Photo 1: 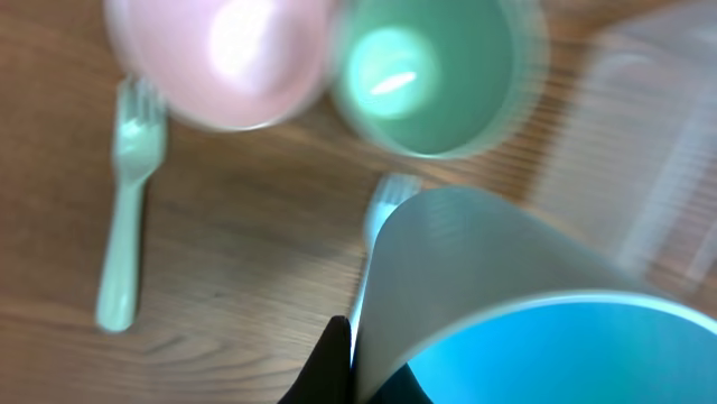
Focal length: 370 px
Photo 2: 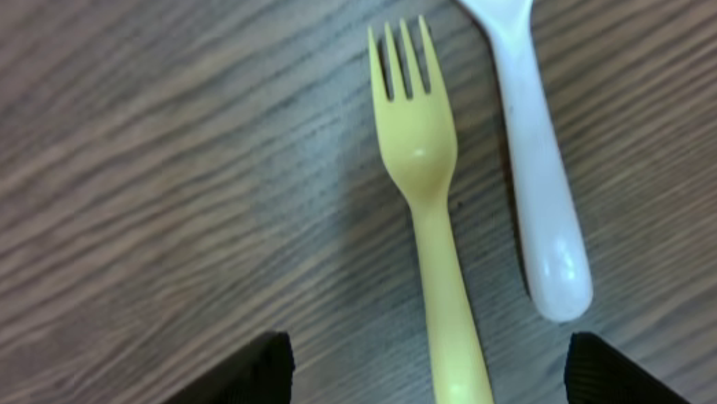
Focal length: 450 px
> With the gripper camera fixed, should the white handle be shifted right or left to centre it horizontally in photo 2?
Left
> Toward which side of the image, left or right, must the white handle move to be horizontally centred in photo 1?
Right
